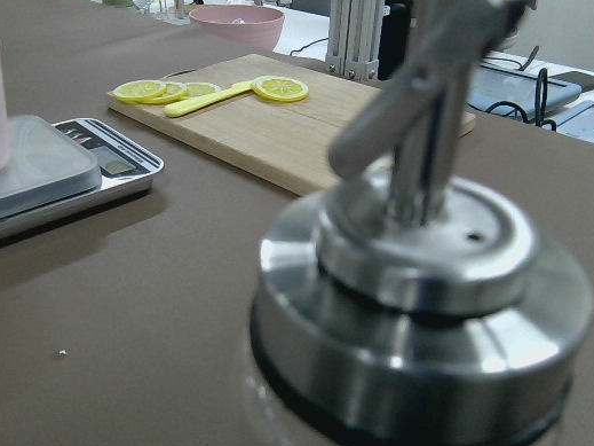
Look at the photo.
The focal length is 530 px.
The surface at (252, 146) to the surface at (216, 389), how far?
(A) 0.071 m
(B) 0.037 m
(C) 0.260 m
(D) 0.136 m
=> C
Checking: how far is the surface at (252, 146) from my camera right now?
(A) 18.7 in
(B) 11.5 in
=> A
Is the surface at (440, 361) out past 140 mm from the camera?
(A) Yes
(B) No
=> B
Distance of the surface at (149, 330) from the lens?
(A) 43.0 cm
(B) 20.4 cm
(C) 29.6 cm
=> C
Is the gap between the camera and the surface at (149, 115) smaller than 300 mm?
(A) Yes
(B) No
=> B
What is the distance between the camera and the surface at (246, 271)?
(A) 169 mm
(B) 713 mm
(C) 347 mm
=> C
